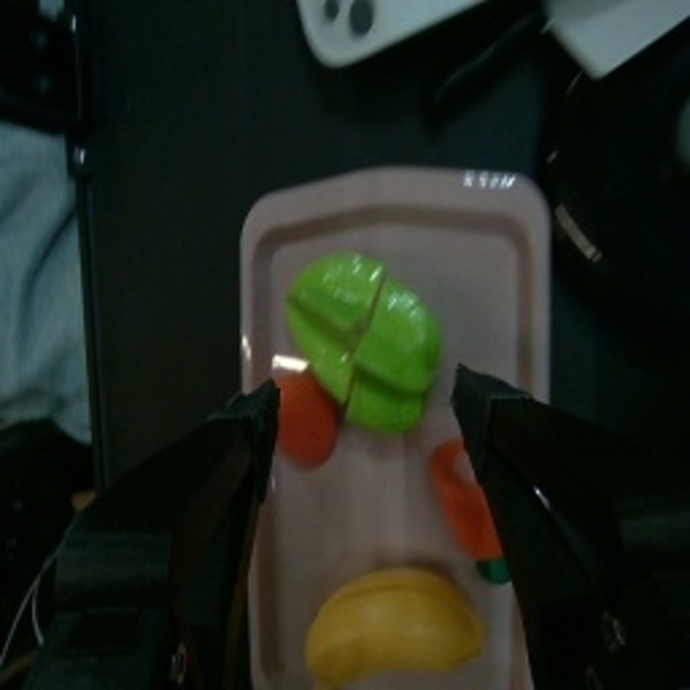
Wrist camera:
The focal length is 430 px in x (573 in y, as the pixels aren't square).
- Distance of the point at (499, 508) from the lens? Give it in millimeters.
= 116
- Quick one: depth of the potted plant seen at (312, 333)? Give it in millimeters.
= No potted plant in this image.
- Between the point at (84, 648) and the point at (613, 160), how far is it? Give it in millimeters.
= 209
